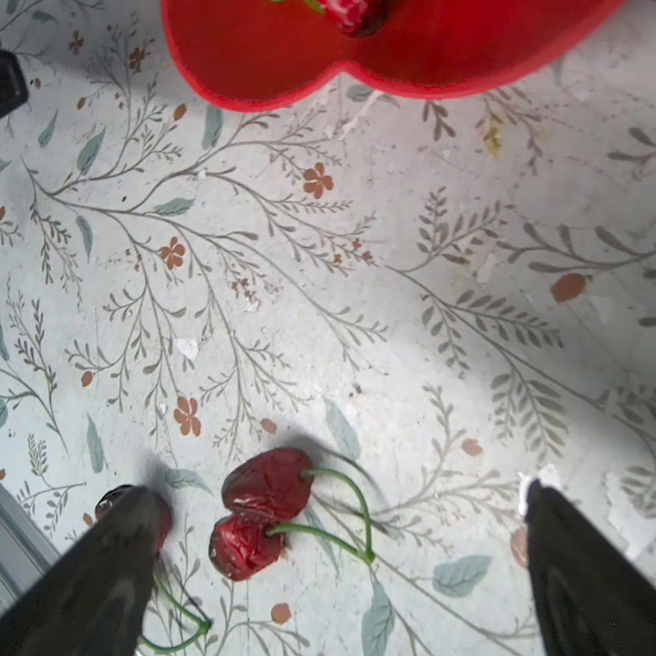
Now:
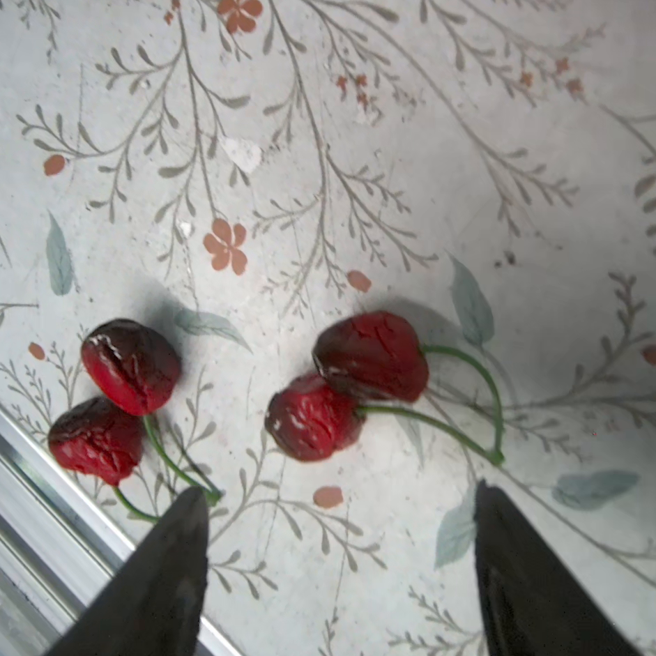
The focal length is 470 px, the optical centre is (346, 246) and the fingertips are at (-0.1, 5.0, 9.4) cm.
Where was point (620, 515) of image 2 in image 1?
[488, 597]
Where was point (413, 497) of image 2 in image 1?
[338, 604]
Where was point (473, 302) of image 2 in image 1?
[342, 427]
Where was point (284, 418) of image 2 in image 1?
[217, 546]
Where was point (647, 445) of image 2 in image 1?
[489, 528]
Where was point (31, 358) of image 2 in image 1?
[84, 525]
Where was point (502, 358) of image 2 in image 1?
[371, 470]
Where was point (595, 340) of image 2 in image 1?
[428, 443]
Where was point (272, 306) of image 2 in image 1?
[220, 456]
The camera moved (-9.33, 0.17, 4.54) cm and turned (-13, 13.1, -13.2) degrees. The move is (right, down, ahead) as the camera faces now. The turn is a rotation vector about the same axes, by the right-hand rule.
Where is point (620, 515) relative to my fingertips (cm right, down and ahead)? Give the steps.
In image 1: (488, 597)
Lens distortion: small
Corrected for the turn = (488, 597) rotated by (13, -13.1, 13.2) degrees = (307, 456)
Parallax in x = 307 − 620 = -313 px
Pixels from centre = 307 − 346 = -39 px
Depth = (focal length × move right − pixels from centre × move ahead) / parallax = (470 × (-9.33) − (-39) × 4.54) / (-313) = (-4385.1 − (-177.06)) / (-313) = -4208.04 / (-313) = 13.4 cm
Right of the camera ≈ 7.8 cm
Down from the camera ≈ 7.2 cm
From the fingertips = (right, down, depth) − fingertips = (7.8, 7.2, 13.4) − (-0.1, 5.0, 9.4) = (7.9, 2.2, 4.0) cm
Is that point where the fingertips would close? no
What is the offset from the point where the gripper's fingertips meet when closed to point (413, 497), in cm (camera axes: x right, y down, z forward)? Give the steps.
In image 1: (338, 604)
Lens distortion: small
Corrected for the turn = (338, 604) rotated by (13, -13.1, 13.2) degrees = (173, 449)
Parallax in x = 173 − 413 = -240 px
Pixels from centre = 173 − 346 = -173 px
Depth = (focal length × move right − pixels from centre × move ahead) / parallax = (470 × (-9.33) − (-173) × 4.54) / (-240) = (-4385.1 − (-785.42)) / (-240) = -3599.68 / (-240) = 15.0 cm
Right of the camera ≈ 2.2 cm
Down from the camera ≈ 7.5 cm
From the fingertips = (right, down, depth) − fingertips = (2.2, 7.5, 15.0) − (-0.1, 5.0, 9.4) = (2.3, 2.5, 5.6) cm
Is that point where the fingertips would close? no
